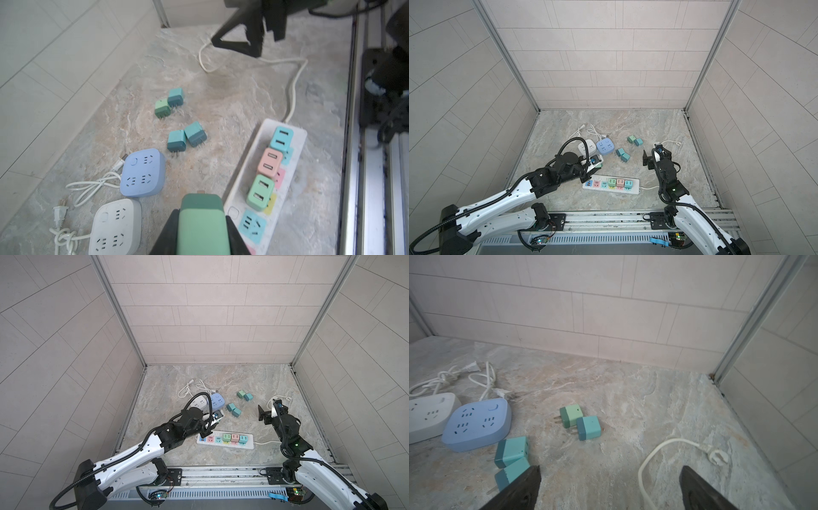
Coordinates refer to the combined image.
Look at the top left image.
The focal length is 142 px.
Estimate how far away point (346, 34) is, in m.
0.376
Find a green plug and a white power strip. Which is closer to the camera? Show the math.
Green plug: pixel (200, 222), depth ≈ 7.2 cm
White power strip: pixel (294, 159), depth ≈ 24.9 cm
Comparison: 7.2 < 24.9
Closer: green plug
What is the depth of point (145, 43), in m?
0.684
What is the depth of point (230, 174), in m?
0.296
